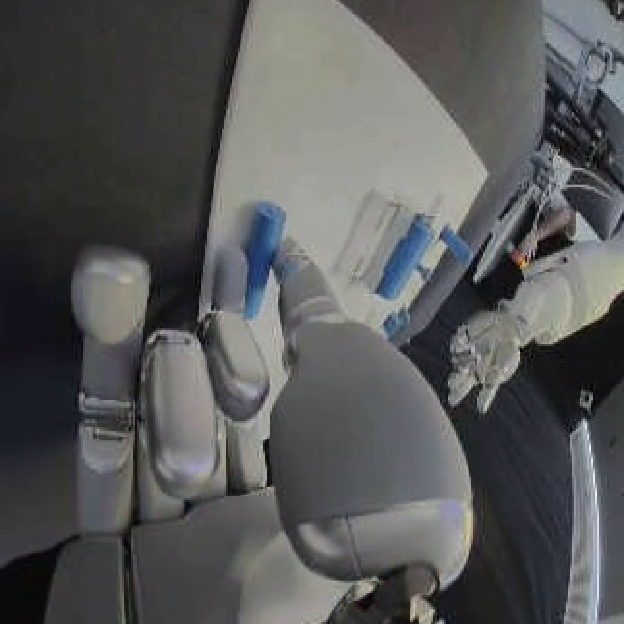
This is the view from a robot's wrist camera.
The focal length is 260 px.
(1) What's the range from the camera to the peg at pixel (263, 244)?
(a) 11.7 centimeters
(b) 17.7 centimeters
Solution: a
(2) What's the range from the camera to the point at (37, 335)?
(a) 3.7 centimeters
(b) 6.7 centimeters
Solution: b
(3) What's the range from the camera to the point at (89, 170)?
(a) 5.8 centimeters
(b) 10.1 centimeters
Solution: a
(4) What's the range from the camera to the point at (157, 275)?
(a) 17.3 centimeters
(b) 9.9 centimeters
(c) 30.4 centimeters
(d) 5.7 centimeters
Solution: b
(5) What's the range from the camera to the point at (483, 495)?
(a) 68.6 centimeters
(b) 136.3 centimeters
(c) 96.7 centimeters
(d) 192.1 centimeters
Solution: c
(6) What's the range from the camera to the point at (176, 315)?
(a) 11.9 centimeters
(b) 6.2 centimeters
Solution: a
